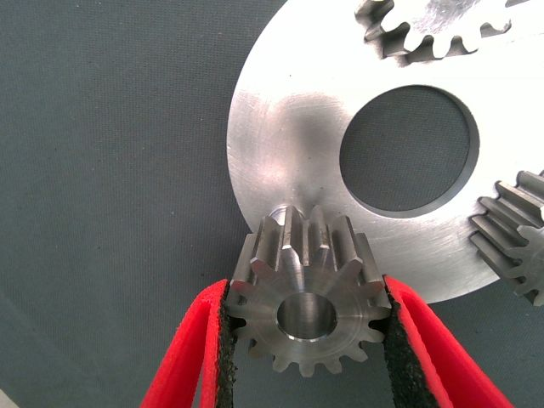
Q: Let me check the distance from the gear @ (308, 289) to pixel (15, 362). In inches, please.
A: Approximately 8.2 inches.
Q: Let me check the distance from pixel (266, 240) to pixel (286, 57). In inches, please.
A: Approximately 2.4 inches.
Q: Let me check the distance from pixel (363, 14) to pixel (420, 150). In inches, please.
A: Approximately 2.1 inches.
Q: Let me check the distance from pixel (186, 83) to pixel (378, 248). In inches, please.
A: Approximately 3.9 inches.
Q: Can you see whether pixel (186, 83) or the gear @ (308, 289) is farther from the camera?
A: Pixel (186, 83), it's more distant.
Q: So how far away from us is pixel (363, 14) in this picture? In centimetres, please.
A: The depth is 9.6 centimetres.
